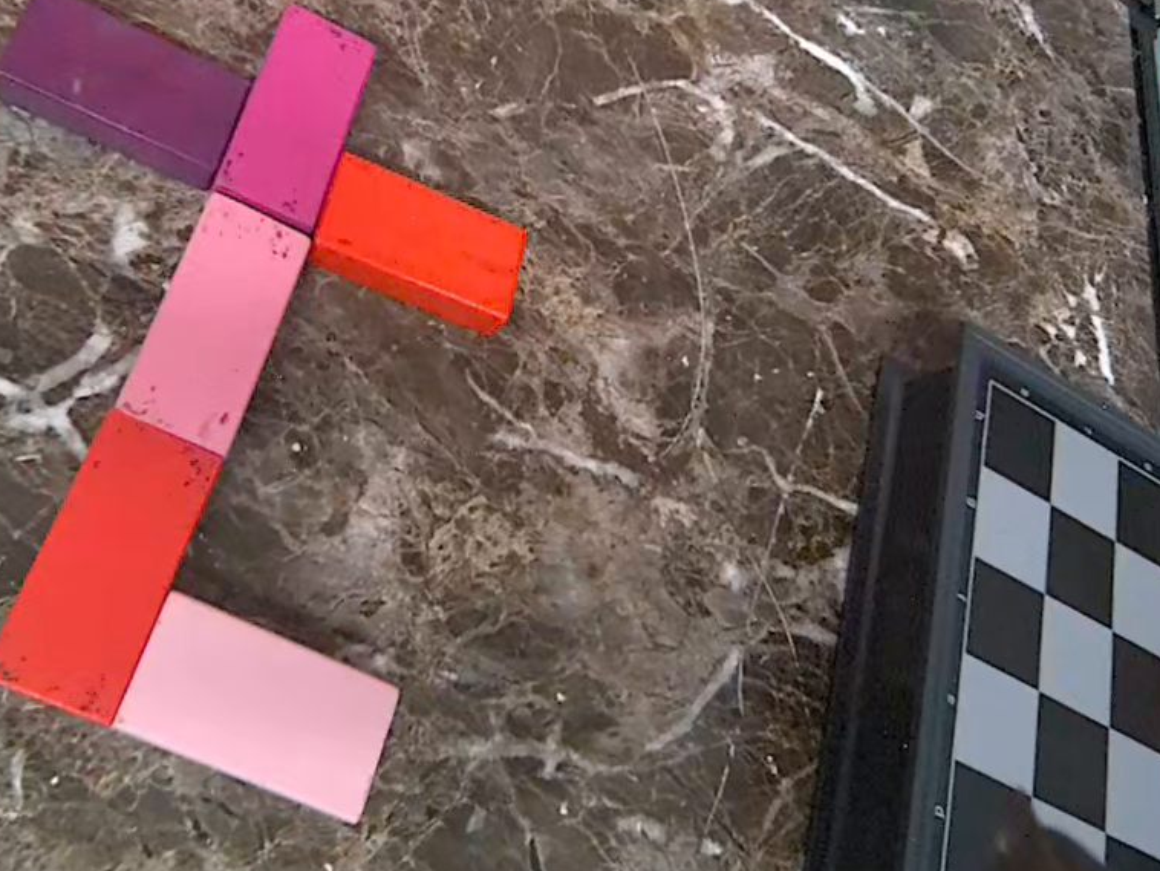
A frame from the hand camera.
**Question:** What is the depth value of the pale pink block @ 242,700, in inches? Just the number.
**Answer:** 9.4

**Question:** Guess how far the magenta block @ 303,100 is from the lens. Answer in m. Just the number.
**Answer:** 0.293

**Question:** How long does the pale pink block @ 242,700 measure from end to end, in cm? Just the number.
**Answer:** 6.0

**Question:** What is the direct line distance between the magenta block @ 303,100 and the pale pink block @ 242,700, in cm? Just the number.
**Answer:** 14.9

